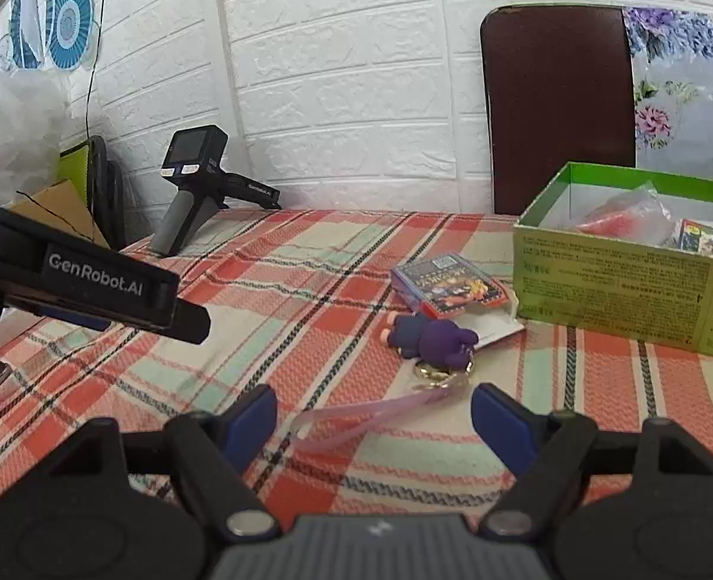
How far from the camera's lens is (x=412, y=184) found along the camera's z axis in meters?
0.55

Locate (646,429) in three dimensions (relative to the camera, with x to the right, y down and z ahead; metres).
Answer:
(0.062, 0.030, 0.076)

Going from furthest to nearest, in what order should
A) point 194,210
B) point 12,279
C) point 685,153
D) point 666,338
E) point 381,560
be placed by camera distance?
point 194,210 > point 685,153 > point 666,338 > point 12,279 > point 381,560

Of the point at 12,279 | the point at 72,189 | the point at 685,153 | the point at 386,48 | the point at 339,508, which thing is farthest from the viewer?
the point at 72,189

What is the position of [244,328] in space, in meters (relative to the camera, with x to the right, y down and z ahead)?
(-0.088, 0.030, 0.337)

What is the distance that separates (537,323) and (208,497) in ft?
0.88

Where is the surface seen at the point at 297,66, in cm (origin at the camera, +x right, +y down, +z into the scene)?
(-8.2, -30.1, 54.0)

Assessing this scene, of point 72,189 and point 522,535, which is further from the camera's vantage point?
point 72,189

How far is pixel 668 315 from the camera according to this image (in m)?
0.23

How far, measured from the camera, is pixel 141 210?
0.80m

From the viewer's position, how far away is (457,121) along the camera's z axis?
493 millimetres

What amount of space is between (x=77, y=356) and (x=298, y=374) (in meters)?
0.22

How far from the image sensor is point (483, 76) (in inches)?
17.83

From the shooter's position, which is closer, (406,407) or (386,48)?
(406,407)

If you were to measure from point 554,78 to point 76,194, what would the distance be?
731 millimetres

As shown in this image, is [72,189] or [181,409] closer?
[181,409]

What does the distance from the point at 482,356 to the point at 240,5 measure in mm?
578

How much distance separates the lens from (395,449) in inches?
8.36

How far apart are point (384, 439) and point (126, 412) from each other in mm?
176

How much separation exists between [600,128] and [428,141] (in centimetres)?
21.1

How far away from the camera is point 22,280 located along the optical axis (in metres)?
0.10

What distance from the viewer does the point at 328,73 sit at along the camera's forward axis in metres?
0.53

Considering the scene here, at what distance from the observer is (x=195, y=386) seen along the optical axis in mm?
282
